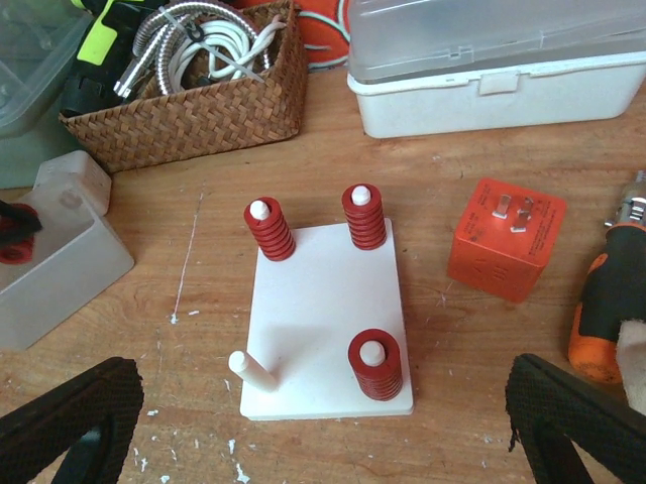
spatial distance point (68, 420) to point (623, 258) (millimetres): 315
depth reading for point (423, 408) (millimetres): 265
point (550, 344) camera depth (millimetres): 271
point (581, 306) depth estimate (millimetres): 256
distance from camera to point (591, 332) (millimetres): 238
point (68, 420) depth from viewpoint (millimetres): 70
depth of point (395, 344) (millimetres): 227
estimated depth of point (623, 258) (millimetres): 261
